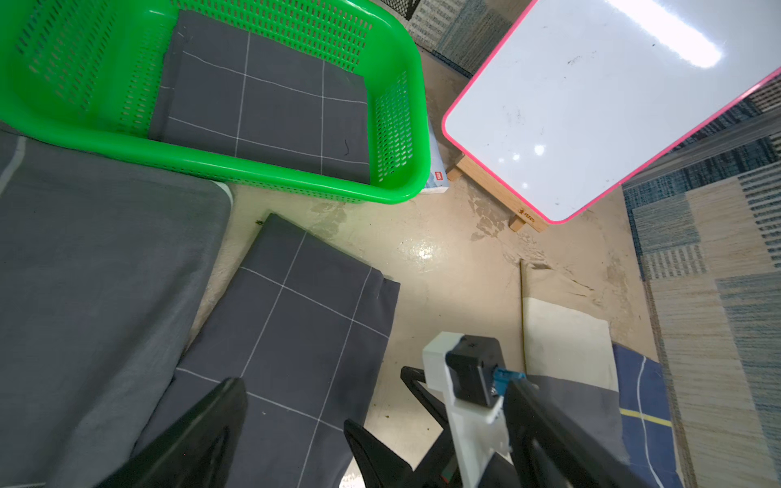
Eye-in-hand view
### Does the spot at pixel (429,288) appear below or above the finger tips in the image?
above

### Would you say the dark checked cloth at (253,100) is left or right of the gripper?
left

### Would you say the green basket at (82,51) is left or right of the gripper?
left

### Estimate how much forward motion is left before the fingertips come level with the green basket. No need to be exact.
~24 cm

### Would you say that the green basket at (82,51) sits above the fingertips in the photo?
yes

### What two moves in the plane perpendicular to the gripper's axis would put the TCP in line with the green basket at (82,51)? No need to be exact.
left: 28 cm and up: 12 cm

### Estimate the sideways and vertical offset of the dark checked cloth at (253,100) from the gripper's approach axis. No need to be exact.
left: 15 cm and up: 8 cm

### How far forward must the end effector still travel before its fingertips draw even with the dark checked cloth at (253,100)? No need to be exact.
~30 cm

